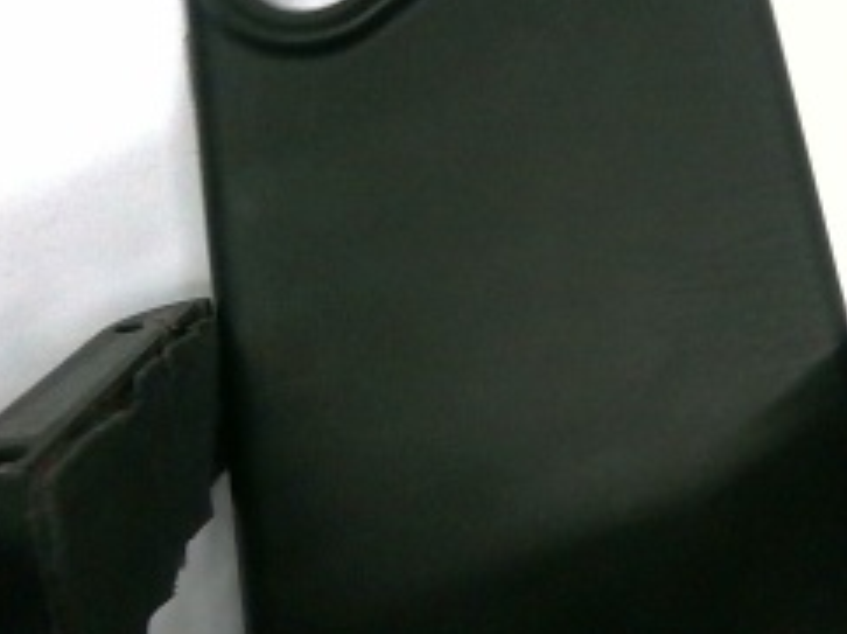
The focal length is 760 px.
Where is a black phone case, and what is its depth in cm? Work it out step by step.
Location: (561, 520)
Edges: (228, 347), (838, 291)
Size in the image = √((838 - 228)² + (347 - 291)²) = 613 px
True size ≈ 7.2 cm
Depth = focal length × true size / size in the image = 760 × 7.2 / 613 = 8.9 cm
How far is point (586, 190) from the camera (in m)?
0.10
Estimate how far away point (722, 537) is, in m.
0.08
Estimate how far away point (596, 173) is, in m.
0.10
